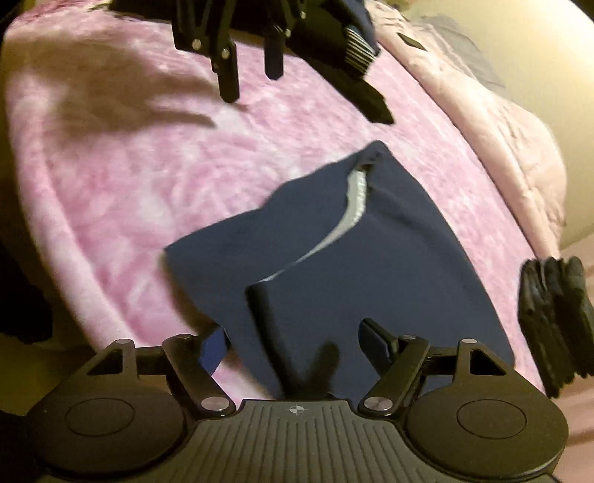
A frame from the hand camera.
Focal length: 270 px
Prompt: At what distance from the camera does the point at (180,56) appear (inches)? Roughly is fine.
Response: 8 in.

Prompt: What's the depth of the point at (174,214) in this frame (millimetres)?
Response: 152 mm.

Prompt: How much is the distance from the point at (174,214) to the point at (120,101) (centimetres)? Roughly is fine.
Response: 11 cm.

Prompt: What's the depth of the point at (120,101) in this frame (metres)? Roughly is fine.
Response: 0.16 m.

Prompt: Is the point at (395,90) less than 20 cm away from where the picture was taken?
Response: No.

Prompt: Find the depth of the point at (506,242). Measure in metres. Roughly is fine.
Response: 0.56 m.

